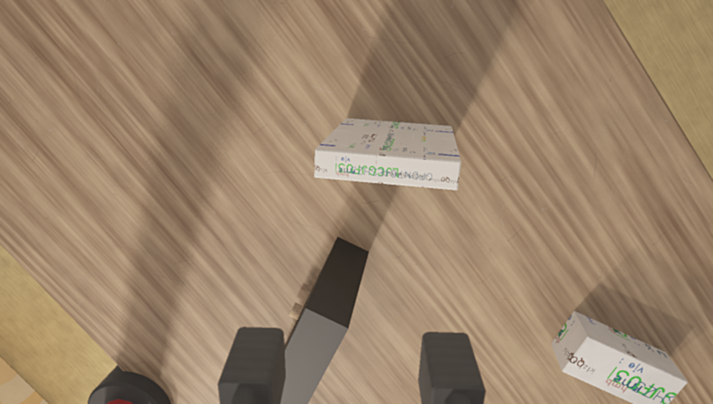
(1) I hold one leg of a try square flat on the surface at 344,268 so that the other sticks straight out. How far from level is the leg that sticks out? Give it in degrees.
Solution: 0
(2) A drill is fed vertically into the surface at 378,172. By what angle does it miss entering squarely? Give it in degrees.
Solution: 0
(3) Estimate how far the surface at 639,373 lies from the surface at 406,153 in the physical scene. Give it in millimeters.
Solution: 284
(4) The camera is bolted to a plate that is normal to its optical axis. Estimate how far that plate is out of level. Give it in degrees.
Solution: 20
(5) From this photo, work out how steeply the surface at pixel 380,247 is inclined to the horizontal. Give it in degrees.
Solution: 0
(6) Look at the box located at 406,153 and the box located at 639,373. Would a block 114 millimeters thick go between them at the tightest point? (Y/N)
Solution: Y
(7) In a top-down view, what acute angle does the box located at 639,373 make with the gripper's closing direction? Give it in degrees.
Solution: 22
